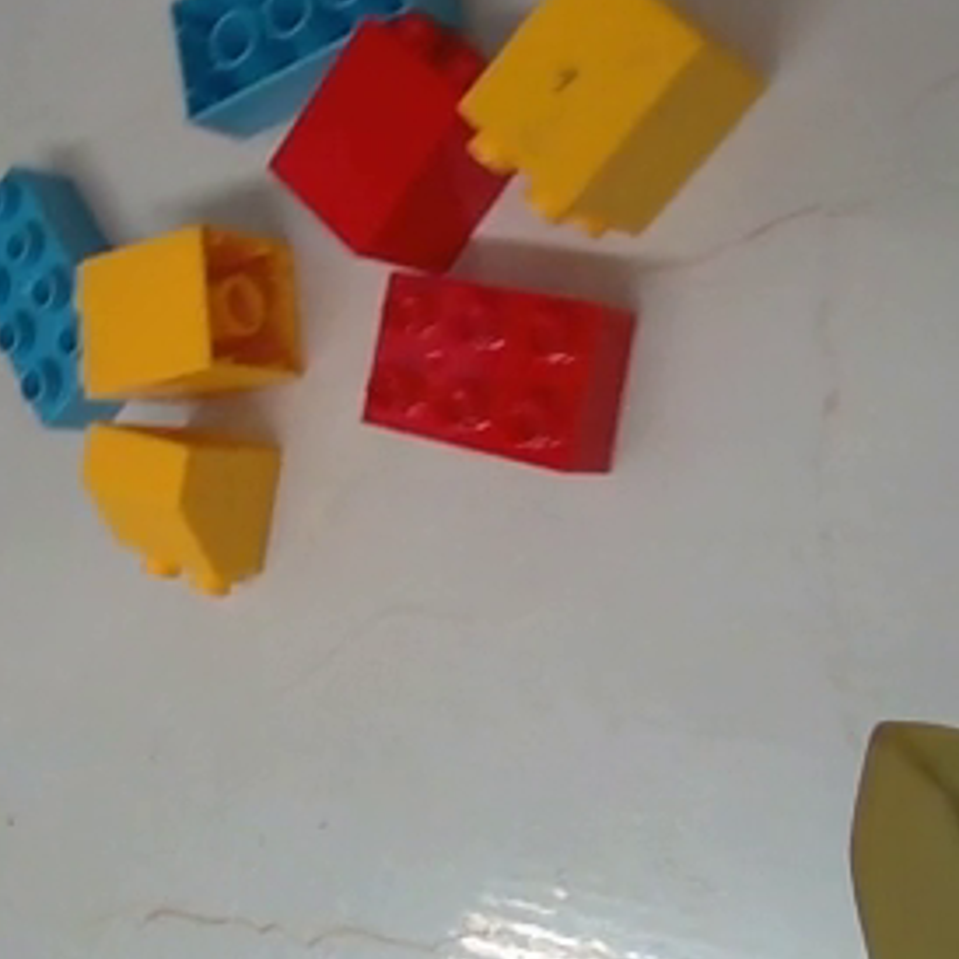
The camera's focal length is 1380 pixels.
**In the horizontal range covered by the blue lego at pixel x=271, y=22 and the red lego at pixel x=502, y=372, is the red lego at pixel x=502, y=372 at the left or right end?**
Right.

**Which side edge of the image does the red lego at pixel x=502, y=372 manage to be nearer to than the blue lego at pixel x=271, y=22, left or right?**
Right.

